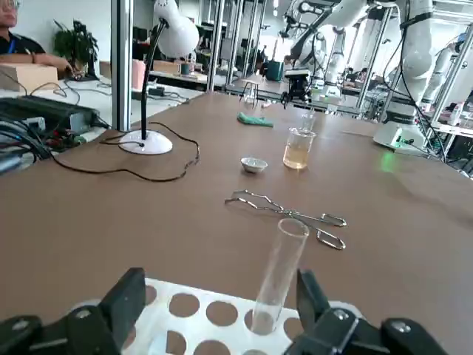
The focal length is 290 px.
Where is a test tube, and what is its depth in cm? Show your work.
Location: (293, 232)
Edges: (265, 273), (290, 281)
Apparent size = sqrt((290 - 265)^2 + (281 - 273)^2) = 26 px
Real size: about 1.6 cm
Distance from the camera = focal length * real size / apparent size = 290 * 1.6 / 26 = 17.8 cm
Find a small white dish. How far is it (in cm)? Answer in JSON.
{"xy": [253, 166], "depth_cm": 70.5}
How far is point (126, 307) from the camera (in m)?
0.121
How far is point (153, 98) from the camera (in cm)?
145.9
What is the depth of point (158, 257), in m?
0.389
